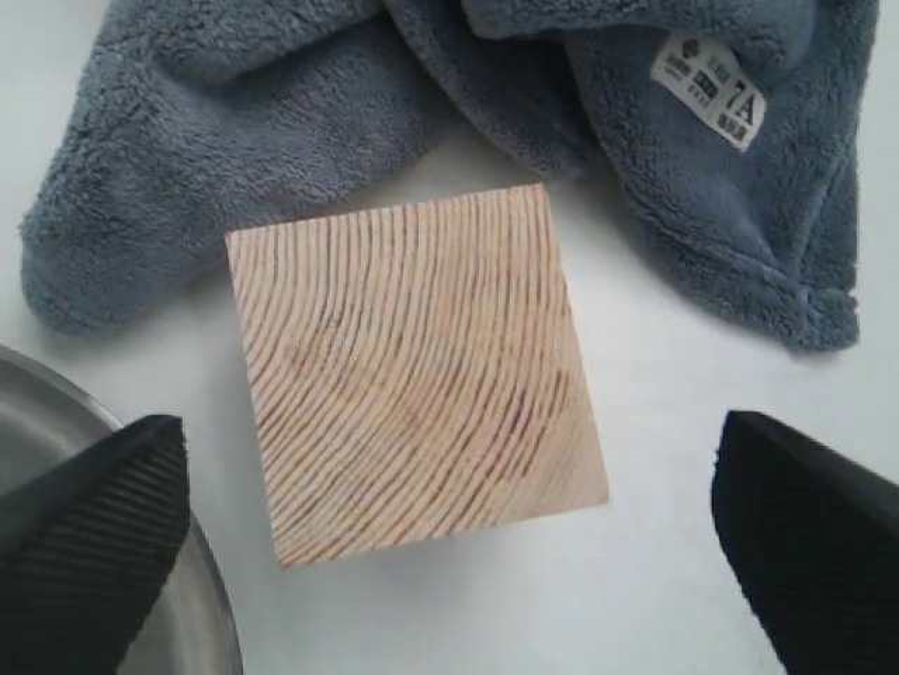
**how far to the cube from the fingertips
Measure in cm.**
Around 4.6 centimeters to the cube.

